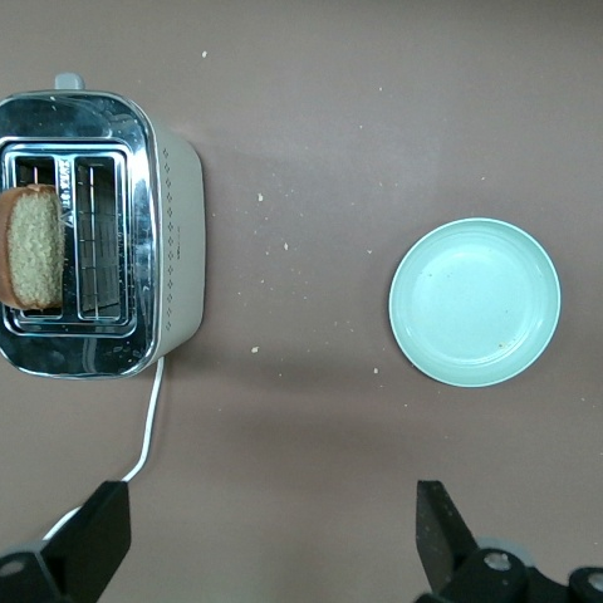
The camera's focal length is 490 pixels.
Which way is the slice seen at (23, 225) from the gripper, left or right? Left.
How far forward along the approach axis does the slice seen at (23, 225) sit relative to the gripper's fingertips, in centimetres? 23.3 cm.
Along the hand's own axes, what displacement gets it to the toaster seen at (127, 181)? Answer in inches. Left: 5.5 in; up: 5.7 in; forward: 10.0 in.
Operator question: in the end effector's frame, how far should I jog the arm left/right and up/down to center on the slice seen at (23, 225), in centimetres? Left: 21.7 cm; up: 10.8 cm.
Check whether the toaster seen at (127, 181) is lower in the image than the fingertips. No.
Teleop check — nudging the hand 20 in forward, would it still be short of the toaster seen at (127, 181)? No.
